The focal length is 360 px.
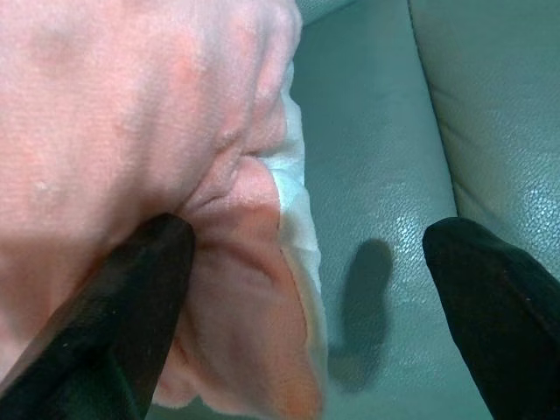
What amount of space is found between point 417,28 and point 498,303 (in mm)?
168

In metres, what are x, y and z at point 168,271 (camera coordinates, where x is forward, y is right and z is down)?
(0.083, -0.026, 0.015)

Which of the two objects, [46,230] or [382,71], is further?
[382,71]

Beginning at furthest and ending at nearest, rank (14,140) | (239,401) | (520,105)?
(520,105)
(239,401)
(14,140)

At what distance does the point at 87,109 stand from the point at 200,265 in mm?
50

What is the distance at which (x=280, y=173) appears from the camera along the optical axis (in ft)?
0.370

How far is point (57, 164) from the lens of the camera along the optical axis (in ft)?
0.228

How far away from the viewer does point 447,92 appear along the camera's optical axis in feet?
0.577

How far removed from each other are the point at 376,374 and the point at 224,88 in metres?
0.128

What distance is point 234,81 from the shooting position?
8.6 centimetres

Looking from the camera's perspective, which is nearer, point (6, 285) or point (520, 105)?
point (6, 285)

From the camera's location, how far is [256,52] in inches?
3.65

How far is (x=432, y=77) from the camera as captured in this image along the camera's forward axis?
0.591 feet

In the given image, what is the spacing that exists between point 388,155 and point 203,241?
104mm

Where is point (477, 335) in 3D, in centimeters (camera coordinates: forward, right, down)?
(7.8, 4.3, 2.8)

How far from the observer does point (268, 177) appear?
10.7cm

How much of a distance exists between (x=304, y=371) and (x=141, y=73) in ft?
0.252

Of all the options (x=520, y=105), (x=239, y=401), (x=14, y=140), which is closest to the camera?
(x=14, y=140)

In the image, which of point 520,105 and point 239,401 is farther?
point 520,105

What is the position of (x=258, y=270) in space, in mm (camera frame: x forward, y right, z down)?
(98, -6, 18)

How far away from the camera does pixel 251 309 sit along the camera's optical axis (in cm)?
9.3

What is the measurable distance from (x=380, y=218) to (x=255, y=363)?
3.65 inches

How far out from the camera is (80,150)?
7.0 cm
